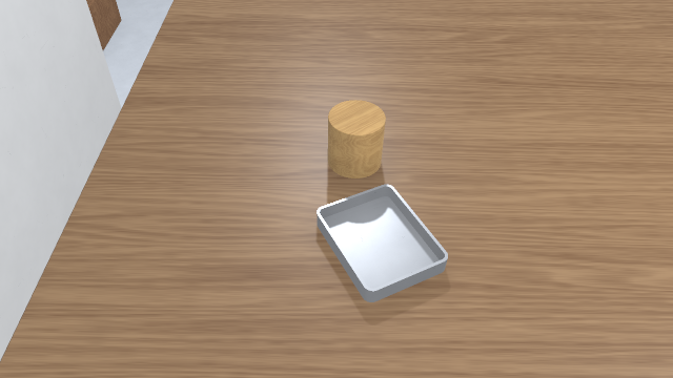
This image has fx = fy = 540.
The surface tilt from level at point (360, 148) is 90 degrees.
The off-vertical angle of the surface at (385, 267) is 90 degrees.
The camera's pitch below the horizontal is 45 degrees.
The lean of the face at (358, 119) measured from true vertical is 90 degrees.
